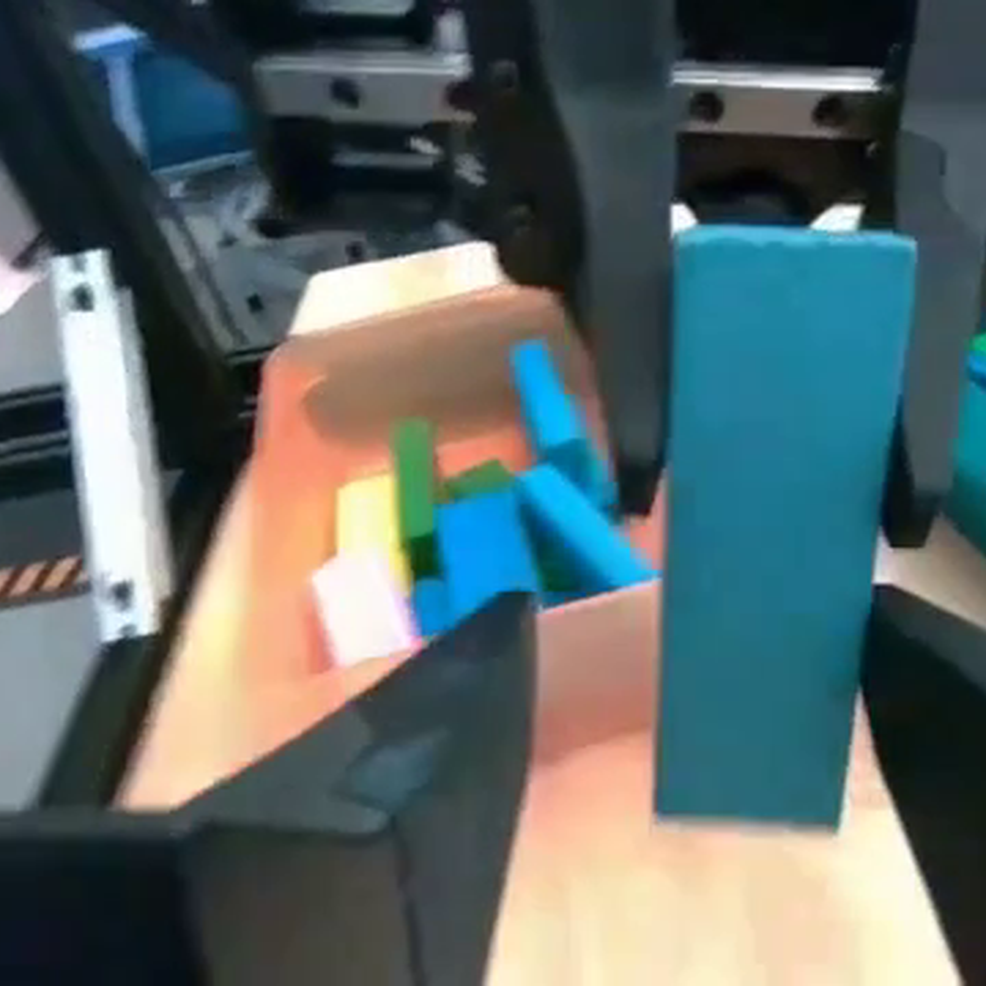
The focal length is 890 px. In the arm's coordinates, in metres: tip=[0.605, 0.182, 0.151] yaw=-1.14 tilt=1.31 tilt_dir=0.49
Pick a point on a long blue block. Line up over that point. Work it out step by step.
Long blue block: at (765, 521)
Where the gripper would land: (691, 640)
Error right in the picture ≈ 0.010 m
Error up in the picture ≈ 0.001 m
Picture right, in the arm's axes = (cos(yaw), sin(yaw)) = (cos(-1.14), sin(-1.14)) = (0.418, -0.909)
Picture up, in the arm's axes = (-sin(yaw), cos(yaw)) = (0.909, 0.418)
Move = error right · picture right + error up · picture up = 0.010 · (0.418, -0.909) + 0.001 · (0.909, 0.418) = (0.005, -0.009) m
Goal = tip + move = (0.605, 0.182) + (0.005, -0.009) = (0.610, 0.173) m
Length of the move = √(0.005² + (-0.009)²) = 0.010 m
Lined up already (within 0.02 m)? 0.010 < 0.02, so yes
